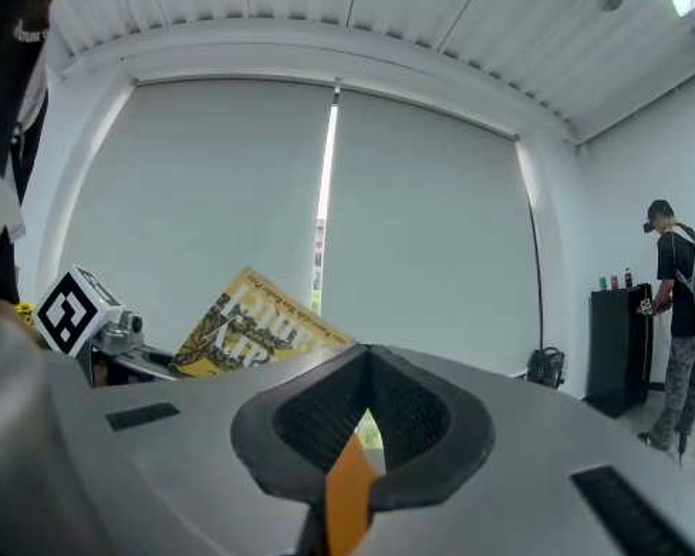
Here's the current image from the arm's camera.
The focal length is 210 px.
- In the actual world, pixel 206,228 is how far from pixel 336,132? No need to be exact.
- 94 cm
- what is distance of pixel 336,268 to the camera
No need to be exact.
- 111 cm
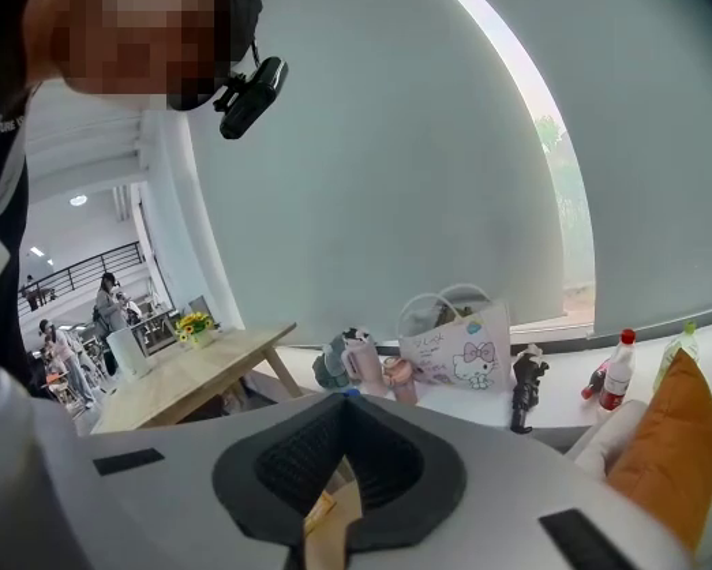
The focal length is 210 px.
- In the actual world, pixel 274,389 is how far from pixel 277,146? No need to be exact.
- 132 cm
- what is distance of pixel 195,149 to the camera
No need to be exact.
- 113 cm
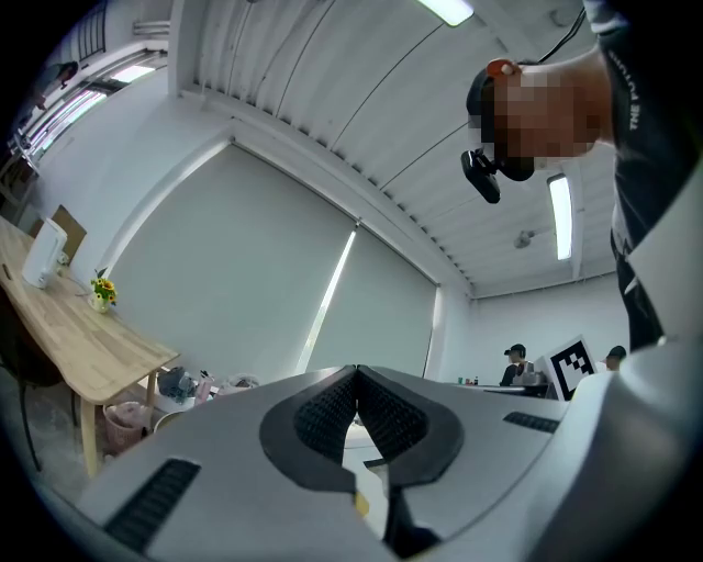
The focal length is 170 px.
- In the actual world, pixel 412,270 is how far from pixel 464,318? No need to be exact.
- 139 cm
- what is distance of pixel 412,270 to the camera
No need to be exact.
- 232 cm
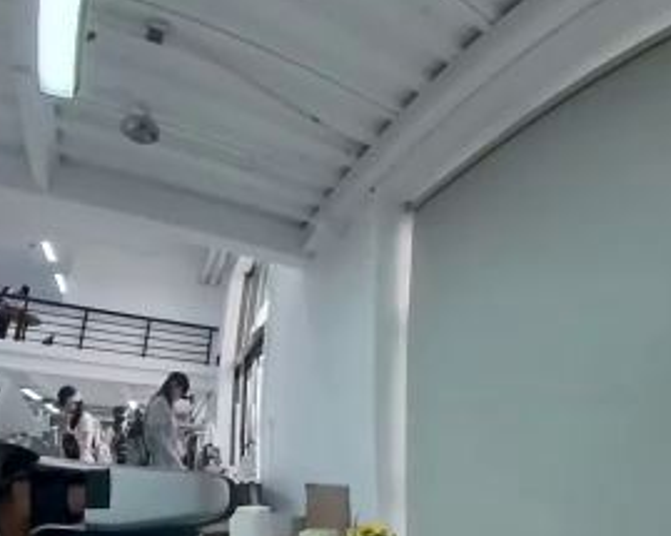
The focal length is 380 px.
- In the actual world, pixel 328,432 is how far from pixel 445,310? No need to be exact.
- 107 cm
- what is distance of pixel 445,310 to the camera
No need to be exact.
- 176 cm
